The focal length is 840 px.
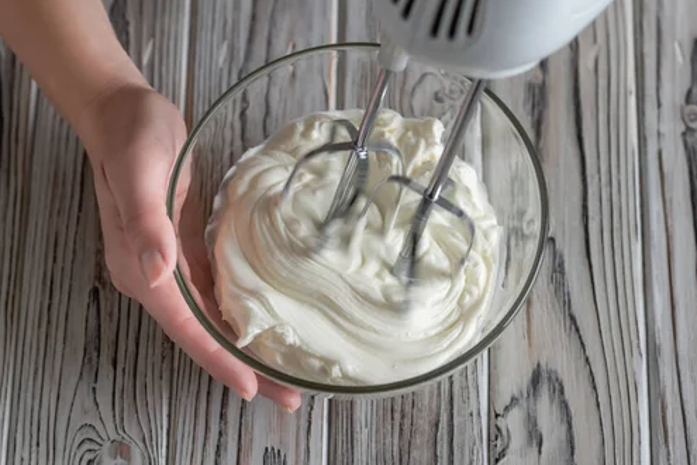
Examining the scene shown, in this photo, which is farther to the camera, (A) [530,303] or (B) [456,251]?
(A) [530,303]

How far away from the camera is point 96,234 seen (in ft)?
2.36

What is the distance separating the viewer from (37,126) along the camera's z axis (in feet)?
2.45

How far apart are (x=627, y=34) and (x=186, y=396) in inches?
20.4

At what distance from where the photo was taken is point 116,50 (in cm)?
69

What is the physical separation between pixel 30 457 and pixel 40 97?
1.03ft

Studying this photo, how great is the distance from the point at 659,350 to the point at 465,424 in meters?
0.18

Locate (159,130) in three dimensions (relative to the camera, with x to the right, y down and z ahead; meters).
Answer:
(-0.14, -0.08, 0.64)

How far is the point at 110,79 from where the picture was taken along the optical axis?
0.67 m

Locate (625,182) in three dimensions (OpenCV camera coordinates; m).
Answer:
(0.25, -0.04, 0.74)

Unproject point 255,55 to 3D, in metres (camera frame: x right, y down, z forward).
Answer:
(-0.09, -0.16, 0.78)

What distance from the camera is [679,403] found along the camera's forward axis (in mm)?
685

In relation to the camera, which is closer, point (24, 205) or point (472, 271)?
point (472, 271)

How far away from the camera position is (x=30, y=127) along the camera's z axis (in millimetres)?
748

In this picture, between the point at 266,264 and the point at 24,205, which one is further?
the point at 24,205

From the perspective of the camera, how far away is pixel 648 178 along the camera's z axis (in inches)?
29.2

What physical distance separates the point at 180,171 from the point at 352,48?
172mm

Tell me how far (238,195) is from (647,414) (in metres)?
0.38

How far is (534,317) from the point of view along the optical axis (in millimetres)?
701

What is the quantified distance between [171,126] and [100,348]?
194 millimetres

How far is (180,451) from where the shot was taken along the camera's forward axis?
0.67 metres
